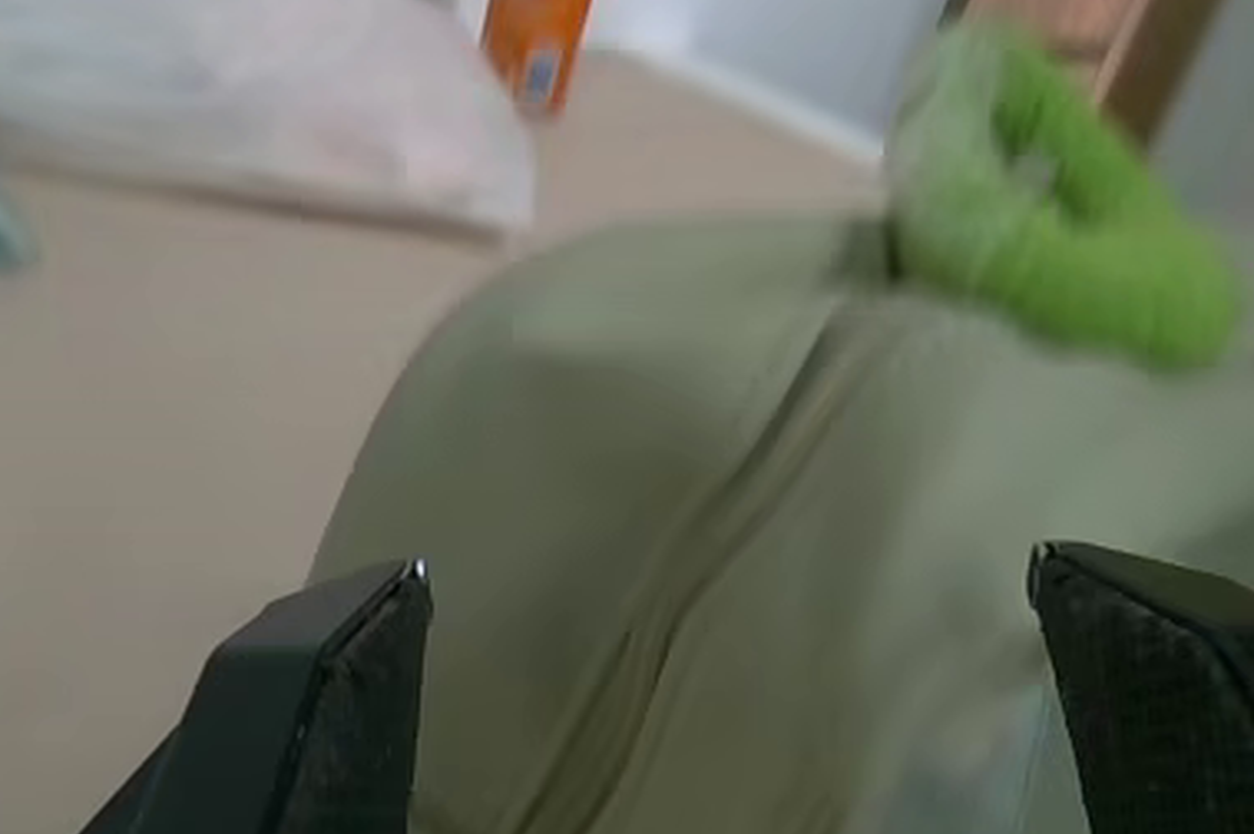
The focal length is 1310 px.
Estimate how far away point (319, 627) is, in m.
0.084
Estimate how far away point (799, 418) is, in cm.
15.0
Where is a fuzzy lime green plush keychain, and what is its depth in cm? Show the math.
Location: (1027, 210)
Edges: (898, 126), (1240, 277)
Apparent size = √((1240 − 898)² + (277 − 126)²) = 374 px
Physical size ≈ 5.7 cm
Depth = focal length × physical size / apparent size = 1310 × 5.7 / 374 = 20.0 cm
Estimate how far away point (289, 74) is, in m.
0.535
